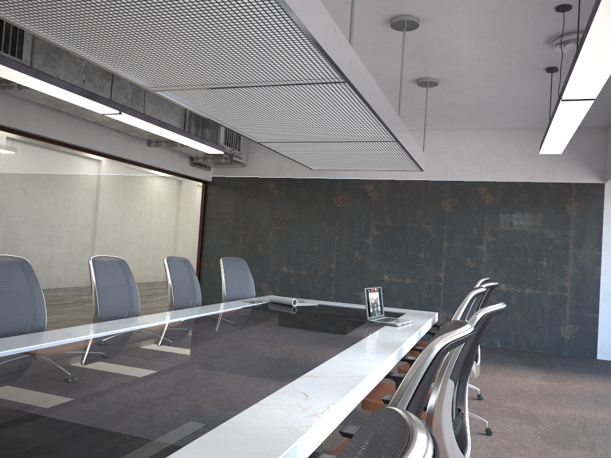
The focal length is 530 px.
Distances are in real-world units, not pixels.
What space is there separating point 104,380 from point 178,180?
285 inches

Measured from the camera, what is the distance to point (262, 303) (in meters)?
5.23

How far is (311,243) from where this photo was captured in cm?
916

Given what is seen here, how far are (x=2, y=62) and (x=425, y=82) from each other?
4.26 m

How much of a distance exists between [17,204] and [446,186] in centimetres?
606

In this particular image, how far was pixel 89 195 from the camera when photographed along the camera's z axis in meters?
7.14

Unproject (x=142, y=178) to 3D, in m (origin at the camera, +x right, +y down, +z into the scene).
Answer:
(-2.52, -0.79, 8.19)

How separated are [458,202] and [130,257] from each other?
5.15m

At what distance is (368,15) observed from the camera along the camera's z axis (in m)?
4.53

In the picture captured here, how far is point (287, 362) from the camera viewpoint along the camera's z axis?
2.66m

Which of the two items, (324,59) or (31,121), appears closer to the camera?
(324,59)

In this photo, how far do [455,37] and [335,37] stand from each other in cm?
261

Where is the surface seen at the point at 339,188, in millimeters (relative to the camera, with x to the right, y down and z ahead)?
(586, -698, 9040)

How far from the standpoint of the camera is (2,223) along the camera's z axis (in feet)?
19.4

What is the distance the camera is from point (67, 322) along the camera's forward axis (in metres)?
6.89

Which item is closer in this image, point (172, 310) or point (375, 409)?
point (375, 409)

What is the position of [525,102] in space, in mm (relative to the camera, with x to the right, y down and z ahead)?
(2800, -1610, 6721)

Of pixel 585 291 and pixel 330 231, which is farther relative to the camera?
pixel 330 231

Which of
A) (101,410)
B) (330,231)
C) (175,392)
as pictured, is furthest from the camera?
(330,231)

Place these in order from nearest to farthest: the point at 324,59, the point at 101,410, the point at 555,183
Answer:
the point at 101,410 → the point at 324,59 → the point at 555,183

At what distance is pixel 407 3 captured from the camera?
168 inches

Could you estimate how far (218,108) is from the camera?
12.8ft

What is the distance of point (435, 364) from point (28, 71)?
3.89 meters
